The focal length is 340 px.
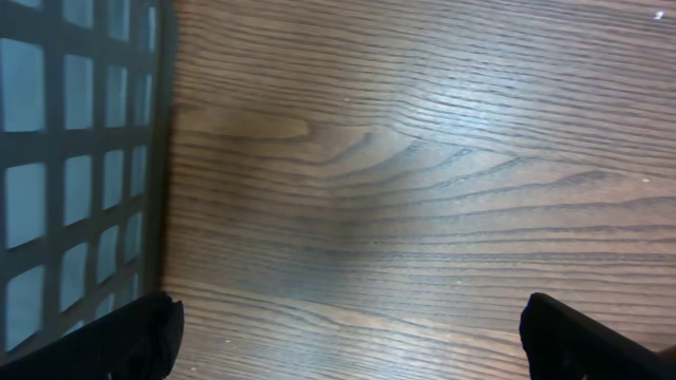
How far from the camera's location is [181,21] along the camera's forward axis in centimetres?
21.4

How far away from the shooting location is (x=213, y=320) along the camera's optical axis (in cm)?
25.1

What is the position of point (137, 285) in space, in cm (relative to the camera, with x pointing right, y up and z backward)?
(-12.2, -5.7, -20.6)

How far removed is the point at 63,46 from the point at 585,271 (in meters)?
0.300

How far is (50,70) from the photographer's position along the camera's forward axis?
0.375ft

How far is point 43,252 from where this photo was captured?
0.121 metres

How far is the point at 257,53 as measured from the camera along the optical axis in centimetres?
21.4

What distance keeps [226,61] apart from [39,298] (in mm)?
157

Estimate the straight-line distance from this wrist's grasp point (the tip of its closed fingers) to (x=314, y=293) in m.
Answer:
0.152

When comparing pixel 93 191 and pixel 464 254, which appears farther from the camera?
pixel 464 254

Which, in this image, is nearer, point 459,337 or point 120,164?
point 120,164

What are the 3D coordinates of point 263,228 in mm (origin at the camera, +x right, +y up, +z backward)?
(-51, -26, -235)

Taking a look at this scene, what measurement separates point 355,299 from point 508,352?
0.375 ft

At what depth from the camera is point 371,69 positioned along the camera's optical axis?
21.1cm

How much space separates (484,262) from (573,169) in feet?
0.264

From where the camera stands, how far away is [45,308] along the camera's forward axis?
0.126 m

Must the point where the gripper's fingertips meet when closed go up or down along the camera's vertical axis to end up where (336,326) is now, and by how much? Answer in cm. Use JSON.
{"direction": "down", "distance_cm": 6.3}

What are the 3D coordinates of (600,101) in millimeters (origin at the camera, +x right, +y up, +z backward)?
(158, 54, -205)

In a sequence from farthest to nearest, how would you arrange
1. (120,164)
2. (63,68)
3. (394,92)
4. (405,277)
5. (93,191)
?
(405,277)
(394,92)
(120,164)
(93,191)
(63,68)

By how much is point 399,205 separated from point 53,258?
178 millimetres

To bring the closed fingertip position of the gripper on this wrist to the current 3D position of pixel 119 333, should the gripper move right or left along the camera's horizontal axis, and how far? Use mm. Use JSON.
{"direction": "left", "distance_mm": 45}

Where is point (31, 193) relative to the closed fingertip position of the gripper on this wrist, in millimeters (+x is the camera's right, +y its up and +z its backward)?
(-101, 33, -17)

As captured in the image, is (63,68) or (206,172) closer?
(63,68)

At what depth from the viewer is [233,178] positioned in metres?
0.230

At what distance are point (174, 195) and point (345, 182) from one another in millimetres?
118

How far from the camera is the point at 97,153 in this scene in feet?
0.487

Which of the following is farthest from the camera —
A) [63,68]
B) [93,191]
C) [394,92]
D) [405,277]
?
[405,277]
